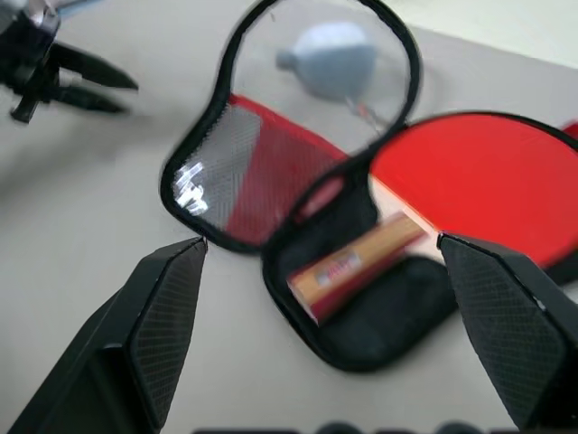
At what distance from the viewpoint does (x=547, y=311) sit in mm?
63

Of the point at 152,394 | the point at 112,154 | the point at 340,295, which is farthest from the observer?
the point at 112,154

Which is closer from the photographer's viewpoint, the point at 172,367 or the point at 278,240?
the point at 172,367

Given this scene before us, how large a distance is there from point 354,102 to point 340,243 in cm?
16.3

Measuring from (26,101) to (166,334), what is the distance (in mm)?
333

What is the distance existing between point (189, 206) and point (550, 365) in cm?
26.9

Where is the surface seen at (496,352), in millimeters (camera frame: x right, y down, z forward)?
(46, 29, 77)

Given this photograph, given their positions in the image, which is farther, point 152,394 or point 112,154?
point 112,154

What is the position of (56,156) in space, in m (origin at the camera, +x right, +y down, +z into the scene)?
(-0.230, -0.060, 0.356)

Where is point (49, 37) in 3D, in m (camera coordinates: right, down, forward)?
(-0.199, -0.151, 0.298)

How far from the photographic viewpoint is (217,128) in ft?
1.104

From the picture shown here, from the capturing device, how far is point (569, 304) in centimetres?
6.5

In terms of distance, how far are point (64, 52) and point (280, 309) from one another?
30.9cm

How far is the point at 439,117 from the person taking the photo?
1.035ft

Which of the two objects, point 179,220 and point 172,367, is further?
point 179,220

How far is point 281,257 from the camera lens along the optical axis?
0.835 feet

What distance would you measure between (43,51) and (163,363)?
0.334m

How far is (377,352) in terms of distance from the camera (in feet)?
0.680

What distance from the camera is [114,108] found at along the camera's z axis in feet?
1.162

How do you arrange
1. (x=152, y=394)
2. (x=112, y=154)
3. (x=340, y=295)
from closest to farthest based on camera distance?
(x=152, y=394) < (x=340, y=295) < (x=112, y=154)

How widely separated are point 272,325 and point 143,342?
0.175 metres

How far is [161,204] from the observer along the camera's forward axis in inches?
11.99

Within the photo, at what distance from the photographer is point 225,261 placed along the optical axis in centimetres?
26.5
